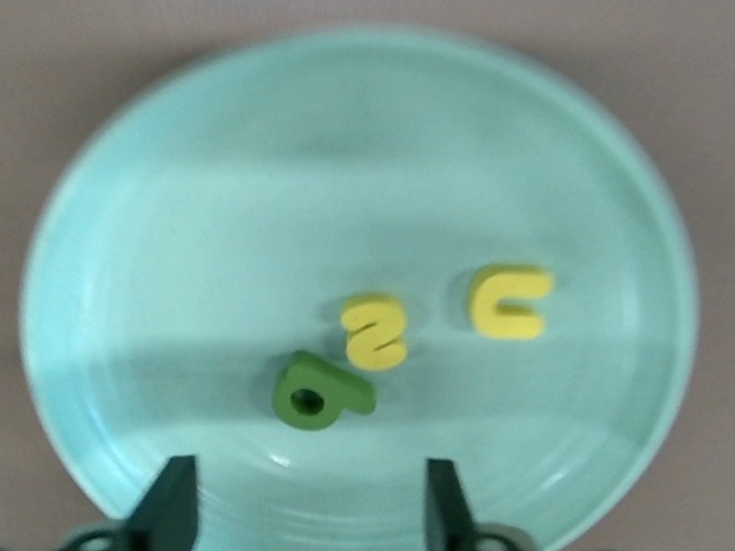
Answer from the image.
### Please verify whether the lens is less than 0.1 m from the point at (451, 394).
No

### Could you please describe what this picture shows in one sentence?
A robot gripper is positioned over a round dish holding three small letter-shaped pieces.

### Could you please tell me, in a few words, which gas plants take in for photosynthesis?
Carbon dioxide

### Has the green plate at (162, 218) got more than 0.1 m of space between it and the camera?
Yes

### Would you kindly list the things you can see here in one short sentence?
There are three letter-shaped pieces, a round plate and two dark gripper fingers.

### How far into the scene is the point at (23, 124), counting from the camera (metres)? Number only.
0.179

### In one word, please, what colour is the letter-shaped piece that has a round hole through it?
Green

